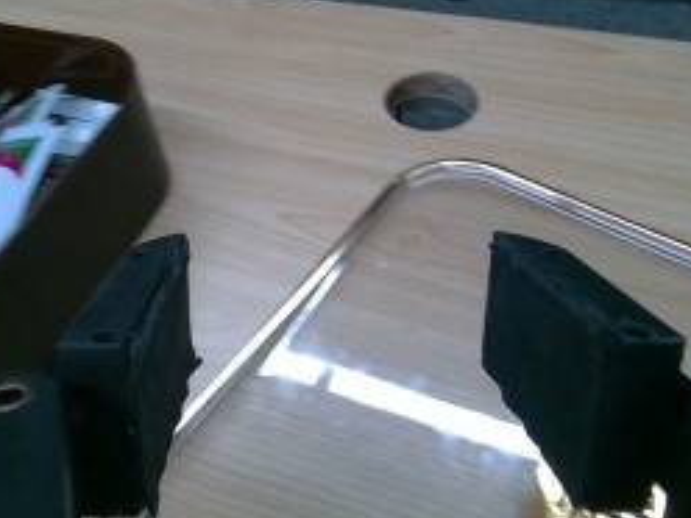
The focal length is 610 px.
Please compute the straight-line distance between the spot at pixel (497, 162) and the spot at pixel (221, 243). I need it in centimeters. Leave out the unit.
14.0

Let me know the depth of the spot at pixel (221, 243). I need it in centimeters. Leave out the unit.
27.6

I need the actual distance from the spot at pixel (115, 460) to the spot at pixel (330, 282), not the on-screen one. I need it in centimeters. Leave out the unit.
19.4

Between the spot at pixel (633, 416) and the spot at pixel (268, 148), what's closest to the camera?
spot at pixel (633, 416)

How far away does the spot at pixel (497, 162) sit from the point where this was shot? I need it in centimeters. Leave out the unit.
30.3

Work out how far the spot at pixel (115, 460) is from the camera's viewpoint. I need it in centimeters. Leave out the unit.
7.0

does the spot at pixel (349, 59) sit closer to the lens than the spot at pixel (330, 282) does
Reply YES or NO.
NO

